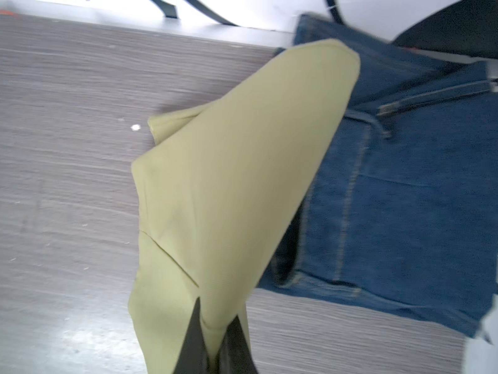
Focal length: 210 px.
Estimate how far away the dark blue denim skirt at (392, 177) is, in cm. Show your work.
Actual size ~ 25.0 cm
Endpoints: (374, 309), (411, 52)
Size in pixels = sqrt((411 - 374)**2 + (309 - 52)**2) = 260 px
Depth = focal length * actual size / size in pixels = 210 * 25.0 / 260 = 20.2 cm
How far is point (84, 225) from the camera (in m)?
0.246
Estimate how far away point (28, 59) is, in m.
0.260
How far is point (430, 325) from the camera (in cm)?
22.5
